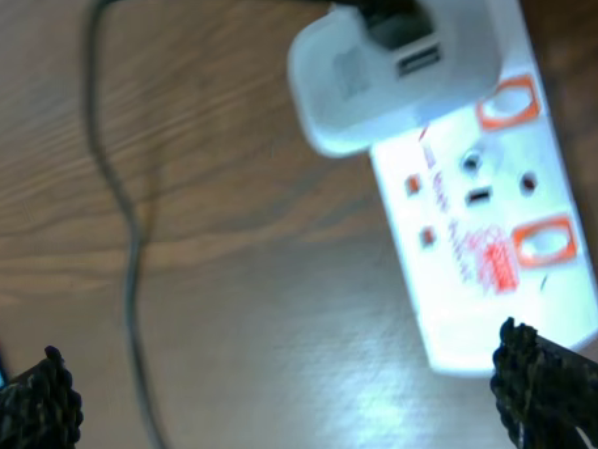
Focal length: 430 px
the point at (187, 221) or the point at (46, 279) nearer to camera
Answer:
The point at (187, 221)
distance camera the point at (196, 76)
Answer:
Roughly 9.3 inches
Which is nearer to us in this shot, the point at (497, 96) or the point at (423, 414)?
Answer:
The point at (497, 96)
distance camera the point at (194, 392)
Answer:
Roughly 10.8 inches
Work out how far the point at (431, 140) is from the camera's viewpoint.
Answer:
Roughly 6.9 inches
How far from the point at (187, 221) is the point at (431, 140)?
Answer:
Roughly 5.8 inches
